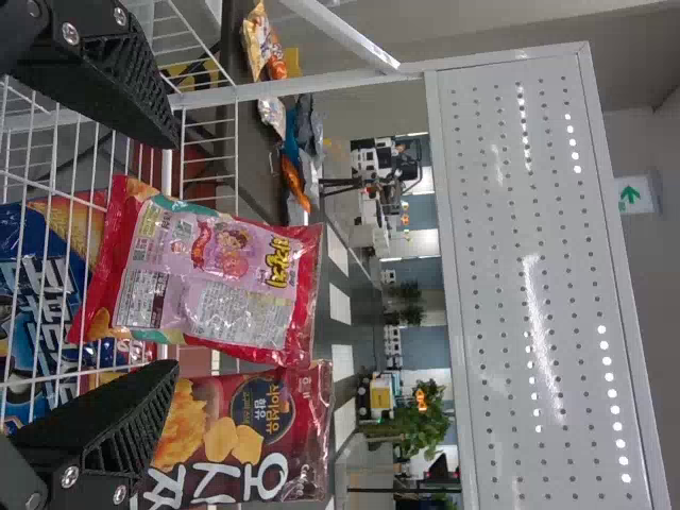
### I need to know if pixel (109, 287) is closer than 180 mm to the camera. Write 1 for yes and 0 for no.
0

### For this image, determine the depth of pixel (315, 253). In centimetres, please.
50.7 cm, roughly.

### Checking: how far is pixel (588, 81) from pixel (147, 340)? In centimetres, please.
approx 54.9 cm

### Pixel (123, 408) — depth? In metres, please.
It's about 0.125 m away.

